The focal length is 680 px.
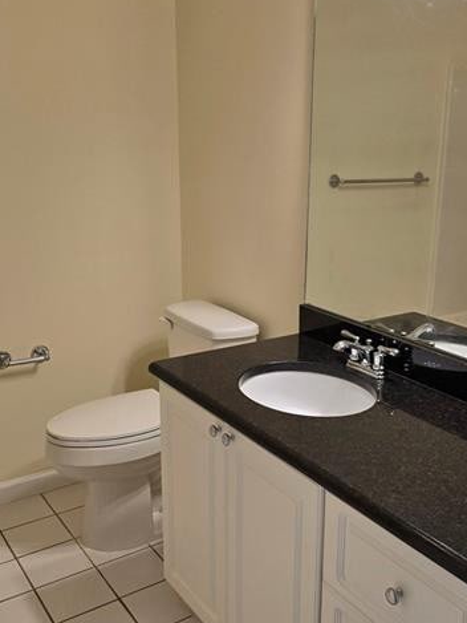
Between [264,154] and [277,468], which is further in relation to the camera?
[264,154]

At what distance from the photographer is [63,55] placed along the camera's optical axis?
2.47 meters

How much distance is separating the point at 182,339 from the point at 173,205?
24.8 inches

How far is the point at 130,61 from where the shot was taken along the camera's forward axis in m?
2.60

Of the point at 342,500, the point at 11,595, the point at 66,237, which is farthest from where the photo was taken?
the point at 66,237

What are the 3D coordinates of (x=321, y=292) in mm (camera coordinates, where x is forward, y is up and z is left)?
(2096, 58, -275)

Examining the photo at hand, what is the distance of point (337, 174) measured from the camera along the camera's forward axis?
2003 millimetres

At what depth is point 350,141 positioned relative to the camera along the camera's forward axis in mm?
1939

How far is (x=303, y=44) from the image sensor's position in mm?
2030

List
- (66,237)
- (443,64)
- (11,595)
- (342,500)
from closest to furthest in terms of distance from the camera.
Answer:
1. (342,500)
2. (443,64)
3. (11,595)
4. (66,237)

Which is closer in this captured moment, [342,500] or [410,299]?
[342,500]

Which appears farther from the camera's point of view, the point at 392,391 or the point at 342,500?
the point at 392,391

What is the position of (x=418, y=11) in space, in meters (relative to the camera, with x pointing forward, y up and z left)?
(1.67, 0.75, -0.46)

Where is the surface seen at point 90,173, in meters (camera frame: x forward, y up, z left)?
(2.61, 0.52, 0.53)

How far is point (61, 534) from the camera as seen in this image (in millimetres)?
2484

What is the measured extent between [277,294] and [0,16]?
131 cm

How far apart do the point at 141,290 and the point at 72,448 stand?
0.83 metres

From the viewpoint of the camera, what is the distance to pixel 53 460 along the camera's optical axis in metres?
2.22

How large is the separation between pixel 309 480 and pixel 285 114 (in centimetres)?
125

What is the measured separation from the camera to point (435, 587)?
1084mm

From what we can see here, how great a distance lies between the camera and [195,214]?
2.72 m

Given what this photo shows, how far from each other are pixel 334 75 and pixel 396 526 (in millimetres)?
1320

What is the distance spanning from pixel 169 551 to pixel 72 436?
472 millimetres
